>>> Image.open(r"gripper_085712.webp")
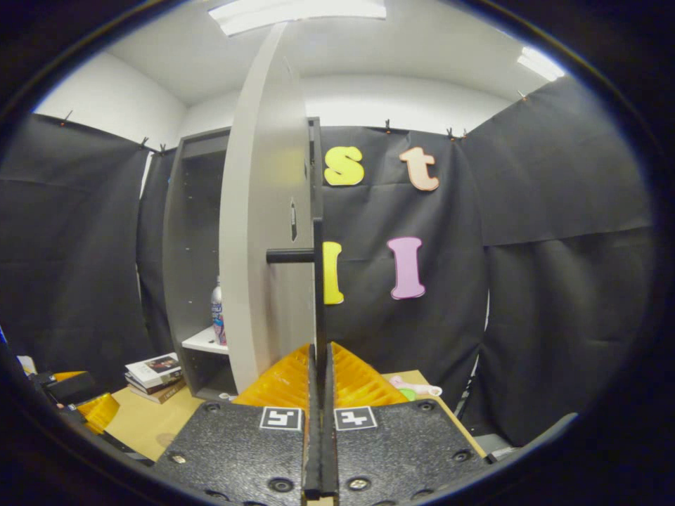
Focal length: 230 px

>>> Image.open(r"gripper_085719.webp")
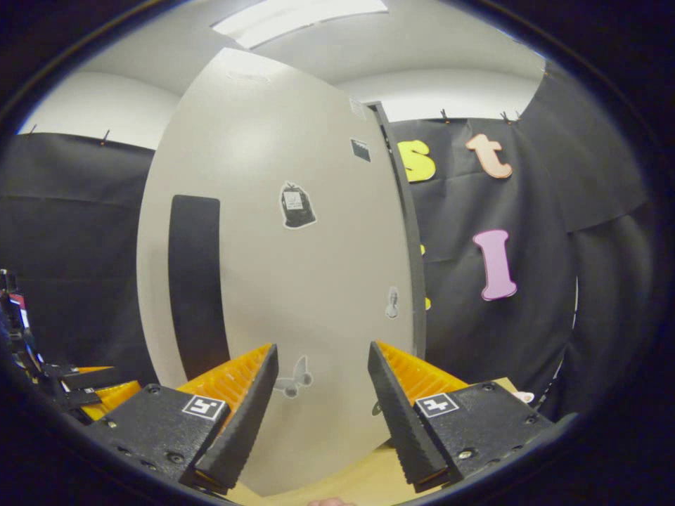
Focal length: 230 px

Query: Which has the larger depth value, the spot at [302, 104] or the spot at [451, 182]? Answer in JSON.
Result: {"answer": "spot at [451, 182]"}
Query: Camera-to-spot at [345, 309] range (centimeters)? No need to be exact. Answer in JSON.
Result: {"answer_cm": 24}
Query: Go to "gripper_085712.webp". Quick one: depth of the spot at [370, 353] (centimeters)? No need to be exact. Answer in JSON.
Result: {"answer_cm": 94}
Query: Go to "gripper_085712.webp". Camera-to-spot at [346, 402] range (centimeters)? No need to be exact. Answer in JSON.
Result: {"answer_cm": 7}
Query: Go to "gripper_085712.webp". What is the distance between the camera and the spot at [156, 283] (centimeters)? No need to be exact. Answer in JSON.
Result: {"answer_cm": 83}
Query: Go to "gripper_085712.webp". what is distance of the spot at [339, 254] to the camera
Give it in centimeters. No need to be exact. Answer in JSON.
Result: {"answer_cm": 99}
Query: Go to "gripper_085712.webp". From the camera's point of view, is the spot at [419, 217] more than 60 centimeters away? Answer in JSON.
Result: {"answer": true}
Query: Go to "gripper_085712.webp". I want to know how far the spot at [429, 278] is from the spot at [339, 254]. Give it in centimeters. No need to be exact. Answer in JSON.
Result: {"answer_cm": 43}
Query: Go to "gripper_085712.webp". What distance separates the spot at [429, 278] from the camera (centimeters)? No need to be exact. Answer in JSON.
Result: {"answer_cm": 94}
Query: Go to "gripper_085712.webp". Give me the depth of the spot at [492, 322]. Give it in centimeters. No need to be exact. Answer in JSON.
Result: {"answer_cm": 81}
